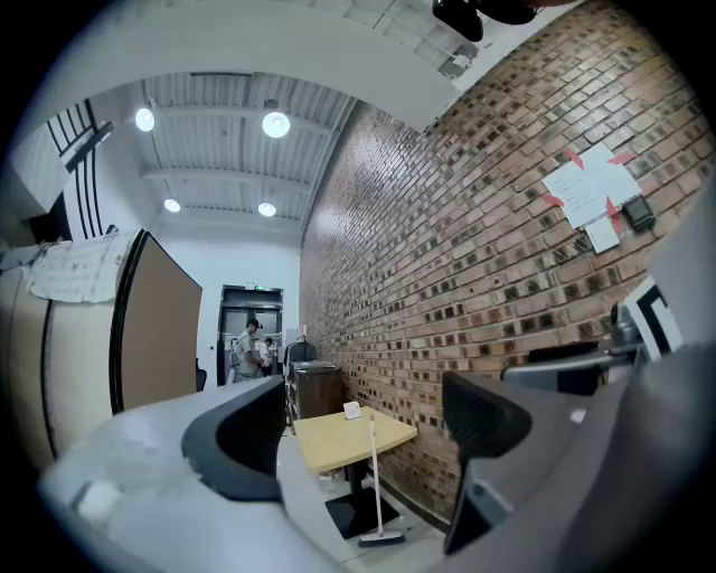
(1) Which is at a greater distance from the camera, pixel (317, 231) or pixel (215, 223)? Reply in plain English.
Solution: Given pixel (317, 231) and pixel (215, 223), the farther one from the lens is pixel (215, 223).
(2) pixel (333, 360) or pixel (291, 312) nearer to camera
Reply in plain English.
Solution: When pixel (333, 360) and pixel (291, 312) are compared by distance to the camera, the closer is pixel (333, 360).
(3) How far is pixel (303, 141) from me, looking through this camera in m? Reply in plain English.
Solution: The distance between the camera and pixel (303, 141) comes out to 3.18 m.
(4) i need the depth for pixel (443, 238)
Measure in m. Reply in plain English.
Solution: The distance between the lens and pixel (443, 238) is 0.76 m.
